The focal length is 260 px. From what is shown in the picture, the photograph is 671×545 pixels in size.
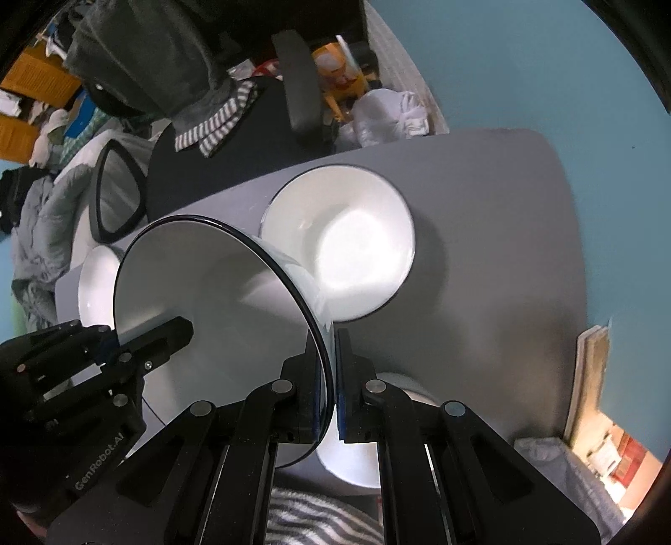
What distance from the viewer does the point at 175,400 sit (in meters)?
0.108

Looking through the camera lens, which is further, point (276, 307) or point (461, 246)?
point (461, 246)

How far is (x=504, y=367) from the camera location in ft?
0.632

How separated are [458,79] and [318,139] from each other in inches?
11.44

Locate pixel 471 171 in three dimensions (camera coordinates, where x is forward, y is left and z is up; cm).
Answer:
(19.7, -13.5, 9.3)

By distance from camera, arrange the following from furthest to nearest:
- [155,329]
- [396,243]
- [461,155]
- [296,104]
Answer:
[296,104]
[461,155]
[396,243]
[155,329]

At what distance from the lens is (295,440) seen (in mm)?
62

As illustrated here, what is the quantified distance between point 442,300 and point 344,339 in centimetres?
13.8

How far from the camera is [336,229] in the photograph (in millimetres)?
210

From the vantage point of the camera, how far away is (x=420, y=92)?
51.1 cm

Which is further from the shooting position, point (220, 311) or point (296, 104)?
point (296, 104)

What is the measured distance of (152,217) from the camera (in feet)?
1.746

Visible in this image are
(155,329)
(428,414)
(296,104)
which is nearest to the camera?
(428,414)

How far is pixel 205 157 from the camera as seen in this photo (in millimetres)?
500

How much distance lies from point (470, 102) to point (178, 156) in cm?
64.6

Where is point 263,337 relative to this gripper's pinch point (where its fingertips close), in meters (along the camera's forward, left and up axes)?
(0.006, 0.035, 0.000)

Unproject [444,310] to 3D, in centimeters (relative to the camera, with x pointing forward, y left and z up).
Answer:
(20.6, -10.4, -3.4)

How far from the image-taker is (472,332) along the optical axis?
0.658 feet

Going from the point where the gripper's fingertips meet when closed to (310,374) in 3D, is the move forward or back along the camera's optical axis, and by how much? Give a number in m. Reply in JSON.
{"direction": "back", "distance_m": 0.047}

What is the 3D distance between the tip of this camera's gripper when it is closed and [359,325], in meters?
0.097

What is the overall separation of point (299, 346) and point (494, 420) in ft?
0.764

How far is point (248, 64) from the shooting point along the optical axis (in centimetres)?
76.6

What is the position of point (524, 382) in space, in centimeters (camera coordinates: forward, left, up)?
(18.6, -20.5, -11.4)

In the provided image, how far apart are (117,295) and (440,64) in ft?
1.914

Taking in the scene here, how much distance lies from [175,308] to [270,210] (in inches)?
3.72

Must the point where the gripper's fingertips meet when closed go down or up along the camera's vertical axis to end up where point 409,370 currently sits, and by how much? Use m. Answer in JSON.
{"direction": "down", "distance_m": 0.054}
